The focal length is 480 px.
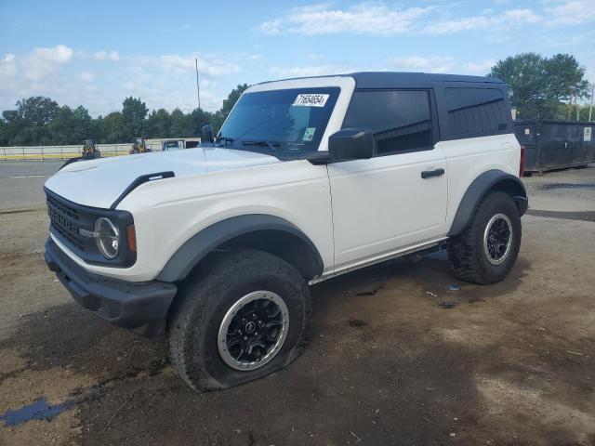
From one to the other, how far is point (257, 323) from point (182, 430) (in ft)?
2.56

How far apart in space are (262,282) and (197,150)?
5.24 feet

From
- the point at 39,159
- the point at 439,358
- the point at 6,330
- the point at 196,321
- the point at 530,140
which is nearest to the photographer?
the point at 196,321

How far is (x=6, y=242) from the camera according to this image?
7.42 m

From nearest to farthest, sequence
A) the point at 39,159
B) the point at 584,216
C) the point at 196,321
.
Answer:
the point at 196,321 → the point at 584,216 → the point at 39,159

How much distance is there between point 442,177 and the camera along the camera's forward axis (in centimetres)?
424

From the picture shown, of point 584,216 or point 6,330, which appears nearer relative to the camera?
point 6,330

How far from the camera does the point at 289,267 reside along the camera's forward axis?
3260 millimetres

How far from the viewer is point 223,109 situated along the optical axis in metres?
54.9

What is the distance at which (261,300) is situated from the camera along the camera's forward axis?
3150 mm

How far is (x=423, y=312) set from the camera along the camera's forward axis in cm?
430

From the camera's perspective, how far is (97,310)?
9.33 feet

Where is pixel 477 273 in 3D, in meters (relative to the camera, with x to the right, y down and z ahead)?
(1.76, 0.50, 4.73)

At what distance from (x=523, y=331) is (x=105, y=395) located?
315cm

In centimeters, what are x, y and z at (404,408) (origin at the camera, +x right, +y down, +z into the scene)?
(64, 110, 287)

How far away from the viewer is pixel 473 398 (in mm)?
2947

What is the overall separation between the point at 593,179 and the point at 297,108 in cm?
1450

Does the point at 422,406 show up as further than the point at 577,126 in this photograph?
No

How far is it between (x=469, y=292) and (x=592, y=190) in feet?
32.3

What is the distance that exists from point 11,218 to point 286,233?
825 cm

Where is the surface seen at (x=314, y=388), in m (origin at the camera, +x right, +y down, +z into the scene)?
(0.11, 1.07, 3.11)

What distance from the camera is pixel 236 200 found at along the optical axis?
301 centimetres

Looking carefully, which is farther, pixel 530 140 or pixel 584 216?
pixel 530 140
